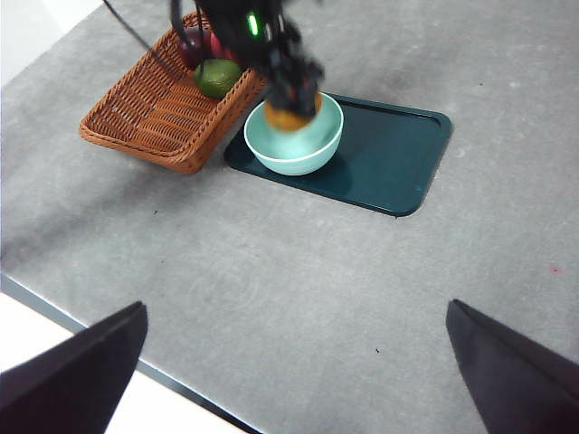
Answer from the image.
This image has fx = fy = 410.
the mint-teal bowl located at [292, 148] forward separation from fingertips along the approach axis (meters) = 0.409
